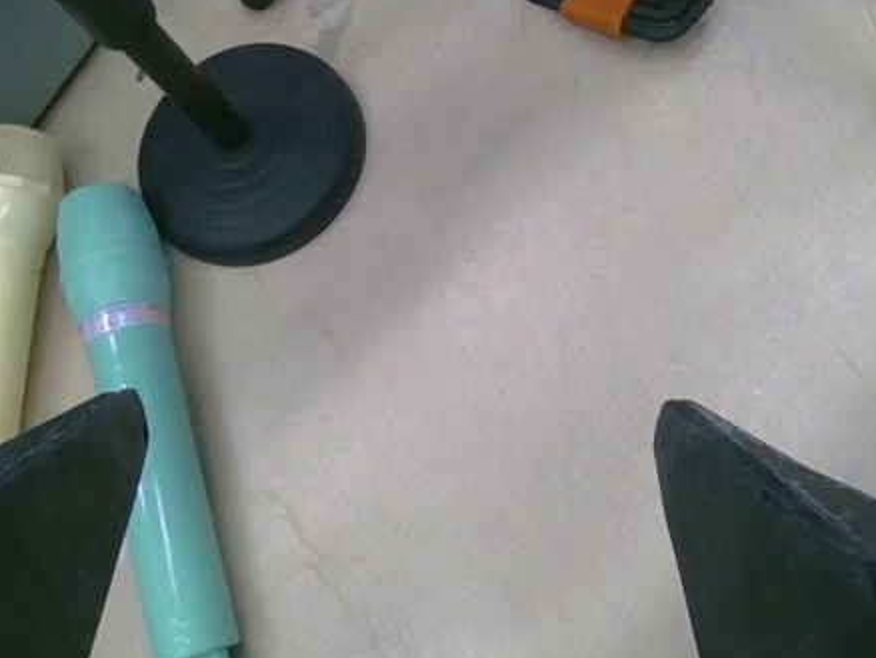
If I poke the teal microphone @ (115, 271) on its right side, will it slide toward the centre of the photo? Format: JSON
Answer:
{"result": "no"}
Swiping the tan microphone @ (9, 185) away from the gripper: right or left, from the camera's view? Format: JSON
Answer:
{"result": "left"}
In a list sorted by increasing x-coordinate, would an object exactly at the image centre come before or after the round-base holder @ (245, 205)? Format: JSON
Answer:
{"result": "after"}
